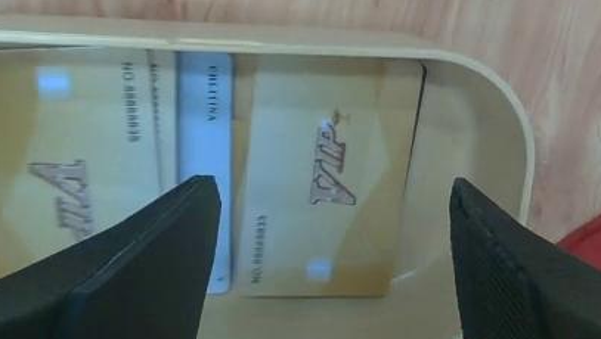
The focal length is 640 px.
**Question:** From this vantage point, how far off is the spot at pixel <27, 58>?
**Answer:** approx. 7.3 inches

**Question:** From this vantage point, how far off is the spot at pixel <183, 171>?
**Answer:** approx. 8.2 inches

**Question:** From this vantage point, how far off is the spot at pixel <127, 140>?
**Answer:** approx. 7.9 inches

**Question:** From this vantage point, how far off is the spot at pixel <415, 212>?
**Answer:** approx. 8.9 inches

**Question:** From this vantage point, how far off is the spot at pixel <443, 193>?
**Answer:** approx. 8.9 inches

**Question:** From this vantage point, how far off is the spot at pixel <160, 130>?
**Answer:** approx. 7.9 inches

